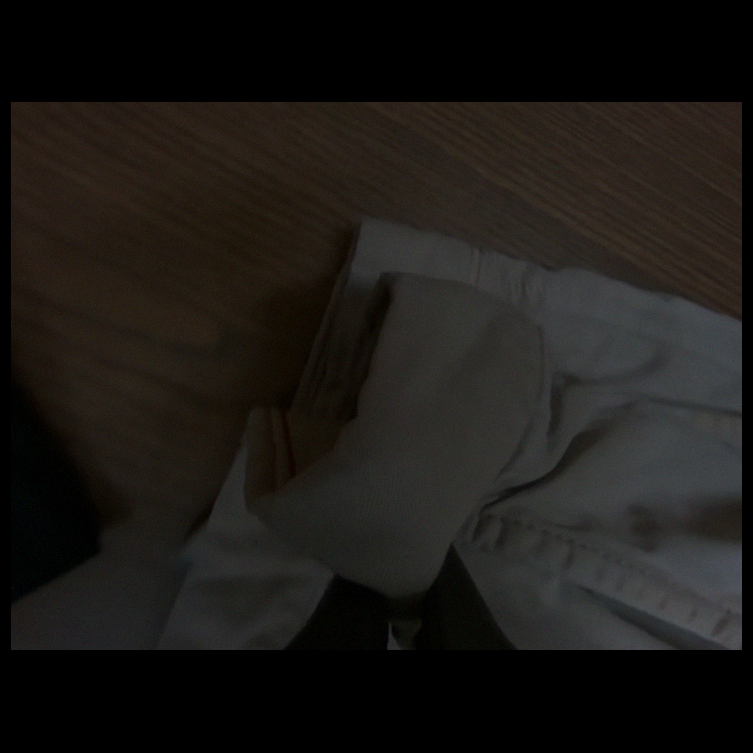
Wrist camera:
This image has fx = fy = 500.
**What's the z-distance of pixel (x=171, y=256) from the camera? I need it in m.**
0.165 meters

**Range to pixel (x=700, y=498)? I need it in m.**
0.180 meters

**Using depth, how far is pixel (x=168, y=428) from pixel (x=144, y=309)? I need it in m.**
0.040 meters

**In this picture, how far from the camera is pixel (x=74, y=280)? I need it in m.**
0.163 meters

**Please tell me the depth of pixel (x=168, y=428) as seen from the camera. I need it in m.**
0.168 meters

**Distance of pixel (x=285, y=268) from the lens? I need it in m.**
0.169 meters

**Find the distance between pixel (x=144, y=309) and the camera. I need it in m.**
0.165 meters

